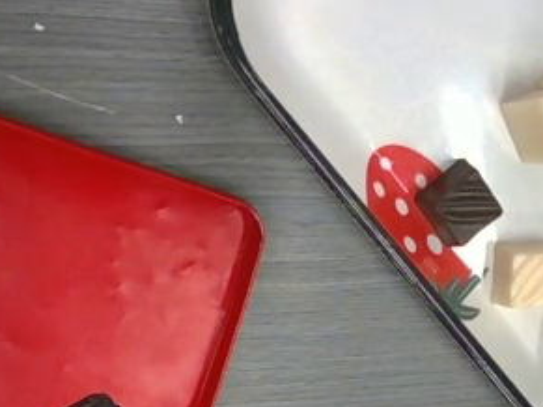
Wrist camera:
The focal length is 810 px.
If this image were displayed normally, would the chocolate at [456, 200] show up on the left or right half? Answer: right
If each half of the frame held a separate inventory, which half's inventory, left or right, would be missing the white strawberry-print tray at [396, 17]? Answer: left
